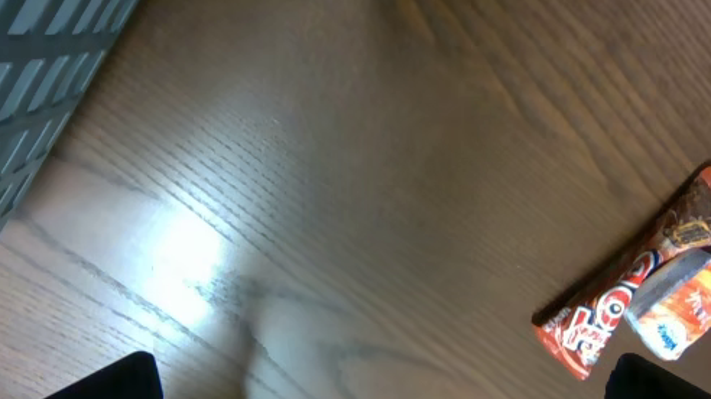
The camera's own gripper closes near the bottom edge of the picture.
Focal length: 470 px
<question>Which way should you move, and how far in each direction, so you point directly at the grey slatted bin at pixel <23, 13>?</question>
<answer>left: 11.5 cm / up: 6.5 cm</answer>
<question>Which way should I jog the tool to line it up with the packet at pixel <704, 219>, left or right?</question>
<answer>right</answer>
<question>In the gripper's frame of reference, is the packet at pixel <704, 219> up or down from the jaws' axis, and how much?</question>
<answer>down: 7.2 cm</answer>
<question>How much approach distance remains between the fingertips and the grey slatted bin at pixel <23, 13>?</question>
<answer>approx. 9.2 cm</answer>
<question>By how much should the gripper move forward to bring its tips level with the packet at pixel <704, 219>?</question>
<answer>approx. 21.7 cm</answer>
